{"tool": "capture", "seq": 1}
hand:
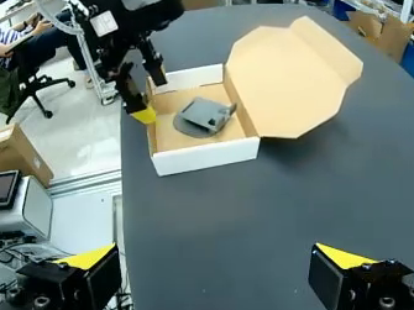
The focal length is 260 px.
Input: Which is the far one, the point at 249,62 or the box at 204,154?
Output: the point at 249,62
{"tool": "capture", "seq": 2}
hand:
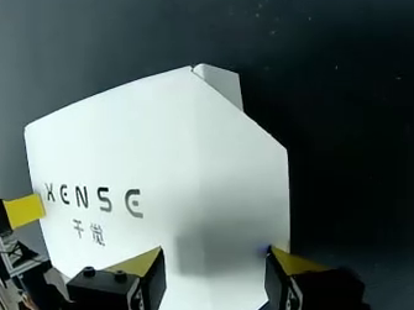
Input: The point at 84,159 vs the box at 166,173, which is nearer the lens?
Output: the box at 166,173
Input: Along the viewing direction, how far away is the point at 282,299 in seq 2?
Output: 8.2 centimeters
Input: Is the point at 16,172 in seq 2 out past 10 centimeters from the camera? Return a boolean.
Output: true
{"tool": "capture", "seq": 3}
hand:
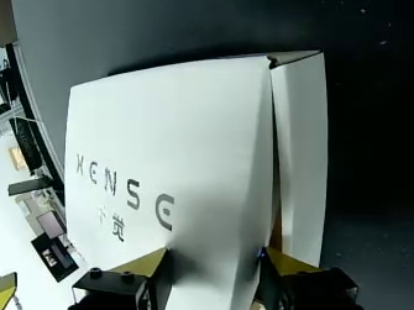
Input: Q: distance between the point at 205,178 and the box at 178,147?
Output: 1.9 centimeters
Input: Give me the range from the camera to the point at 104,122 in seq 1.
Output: 159.0 centimeters
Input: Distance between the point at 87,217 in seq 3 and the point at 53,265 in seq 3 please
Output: 332.9 centimeters
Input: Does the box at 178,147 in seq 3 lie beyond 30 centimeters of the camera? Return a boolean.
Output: false
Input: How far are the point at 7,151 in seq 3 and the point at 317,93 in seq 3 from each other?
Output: 347.2 centimeters
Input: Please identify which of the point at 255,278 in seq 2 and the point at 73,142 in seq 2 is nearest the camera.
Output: the point at 255,278 in seq 2
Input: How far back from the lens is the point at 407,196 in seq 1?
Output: 29.7 centimeters
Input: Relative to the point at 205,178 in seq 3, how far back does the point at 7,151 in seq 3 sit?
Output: 241.4 centimeters
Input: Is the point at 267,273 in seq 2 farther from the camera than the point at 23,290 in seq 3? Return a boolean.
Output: false
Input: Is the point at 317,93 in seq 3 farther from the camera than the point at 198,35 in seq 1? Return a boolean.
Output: false
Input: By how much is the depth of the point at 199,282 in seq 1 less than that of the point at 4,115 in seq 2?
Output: 8.0 centimeters
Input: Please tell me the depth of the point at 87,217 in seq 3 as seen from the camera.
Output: 18.8 centimeters
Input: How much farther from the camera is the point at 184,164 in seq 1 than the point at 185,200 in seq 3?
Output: 23.8 centimeters
